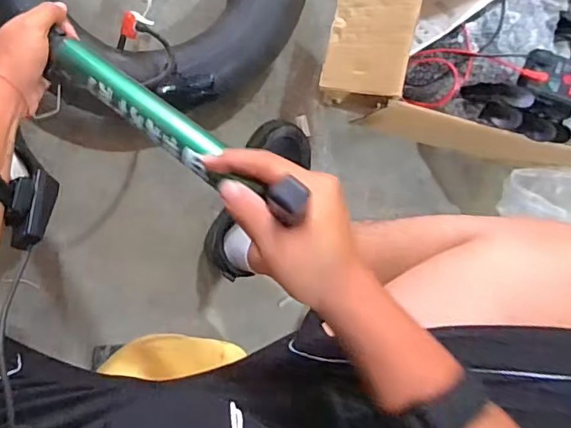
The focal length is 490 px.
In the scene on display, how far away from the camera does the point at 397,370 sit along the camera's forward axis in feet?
1.205

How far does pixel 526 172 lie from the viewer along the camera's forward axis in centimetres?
78.6

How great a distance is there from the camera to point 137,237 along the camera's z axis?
81.0 cm

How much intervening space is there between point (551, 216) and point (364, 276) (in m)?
0.535

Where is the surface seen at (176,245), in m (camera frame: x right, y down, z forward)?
(-0.188, 0.053, 0.833)

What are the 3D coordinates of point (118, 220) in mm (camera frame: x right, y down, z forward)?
(-279, 13, 790)

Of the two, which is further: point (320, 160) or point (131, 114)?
point (320, 160)

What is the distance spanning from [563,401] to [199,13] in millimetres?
650

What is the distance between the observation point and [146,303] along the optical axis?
32.62 inches

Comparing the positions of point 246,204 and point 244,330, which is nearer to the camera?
point 246,204

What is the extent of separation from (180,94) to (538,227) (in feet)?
1.453

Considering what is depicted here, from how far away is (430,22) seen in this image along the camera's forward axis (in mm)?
706

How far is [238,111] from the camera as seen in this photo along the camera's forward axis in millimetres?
814

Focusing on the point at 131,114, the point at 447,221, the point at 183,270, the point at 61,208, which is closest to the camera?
the point at 131,114

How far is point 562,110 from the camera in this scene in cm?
70.2

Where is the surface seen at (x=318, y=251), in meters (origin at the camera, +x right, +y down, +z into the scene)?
(0.018, 0.023, 0.348)

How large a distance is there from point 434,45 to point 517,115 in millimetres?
136

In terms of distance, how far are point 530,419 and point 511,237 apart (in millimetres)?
146

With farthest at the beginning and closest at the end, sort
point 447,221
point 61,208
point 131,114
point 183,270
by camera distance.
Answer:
point 183,270
point 61,208
point 447,221
point 131,114

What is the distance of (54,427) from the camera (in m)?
0.369

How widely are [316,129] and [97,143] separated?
37.0 cm

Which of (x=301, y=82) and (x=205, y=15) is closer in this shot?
(x=205, y=15)

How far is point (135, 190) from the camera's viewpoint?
2.592 feet
